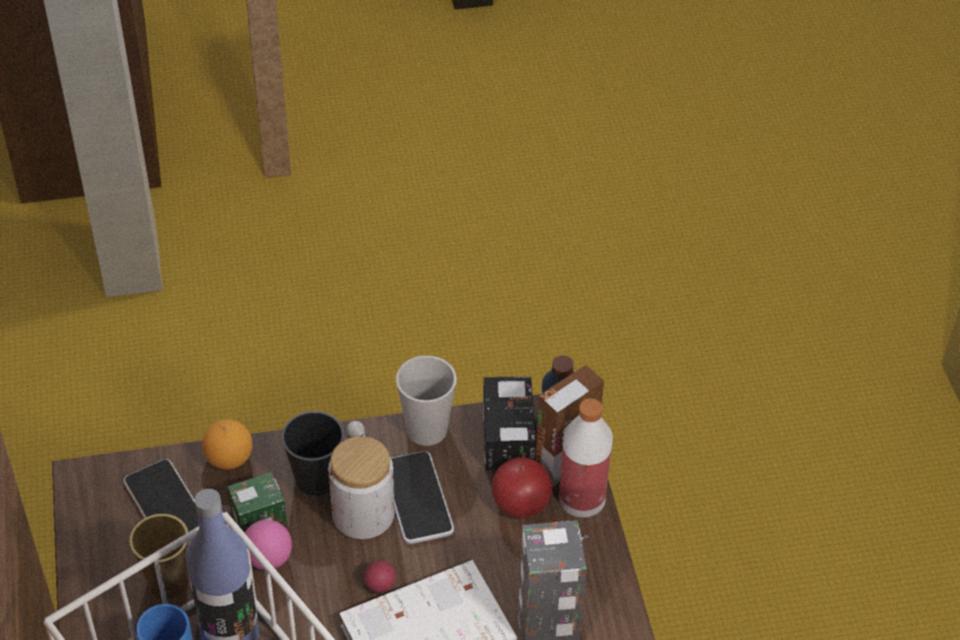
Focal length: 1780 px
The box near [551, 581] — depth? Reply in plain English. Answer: Estimated at 2.19 m.
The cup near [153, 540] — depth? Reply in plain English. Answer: Estimated at 2.36 m.
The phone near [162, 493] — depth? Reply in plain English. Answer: Estimated at 2.47 m.
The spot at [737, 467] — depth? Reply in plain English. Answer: Estimated at 3.70 m.
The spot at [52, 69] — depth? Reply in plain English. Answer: Estimated at 3.90 m.
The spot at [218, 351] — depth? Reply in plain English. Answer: Estimated at 3.89 m.
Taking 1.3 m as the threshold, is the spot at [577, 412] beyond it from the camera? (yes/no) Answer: Yes.
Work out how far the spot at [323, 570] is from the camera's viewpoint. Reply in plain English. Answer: That's 2.40 m.
